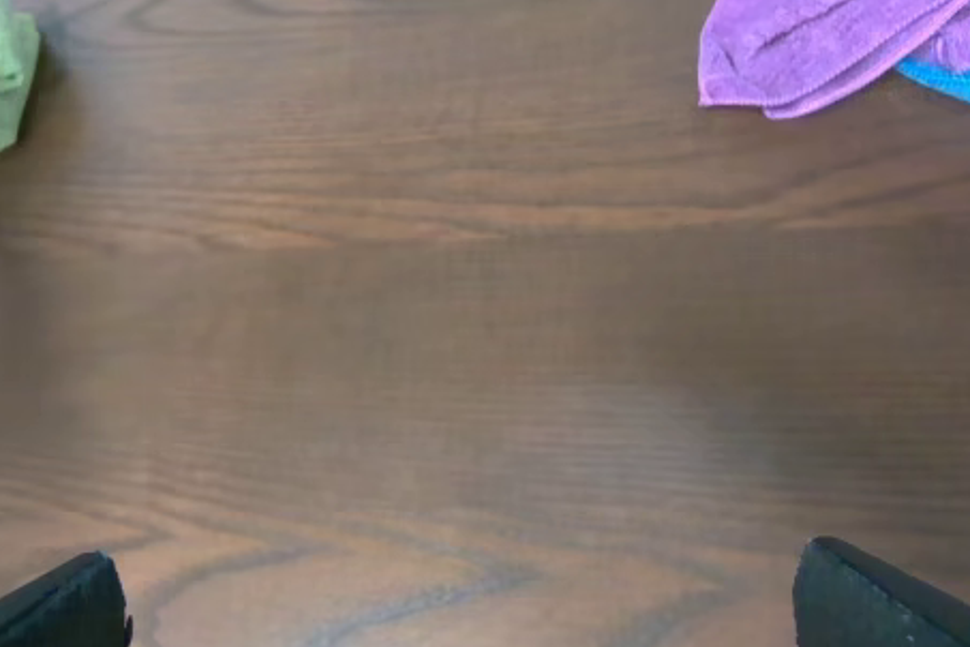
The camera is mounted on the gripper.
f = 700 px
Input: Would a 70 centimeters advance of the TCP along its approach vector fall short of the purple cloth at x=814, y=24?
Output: no
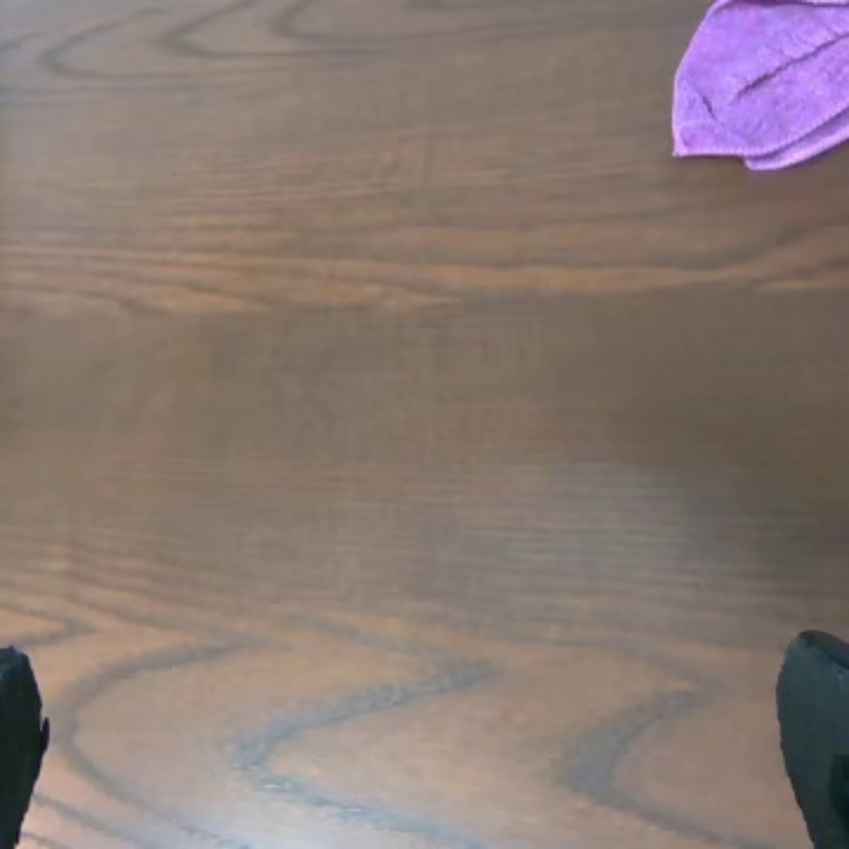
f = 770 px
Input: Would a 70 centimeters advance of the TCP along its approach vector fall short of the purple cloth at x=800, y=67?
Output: no
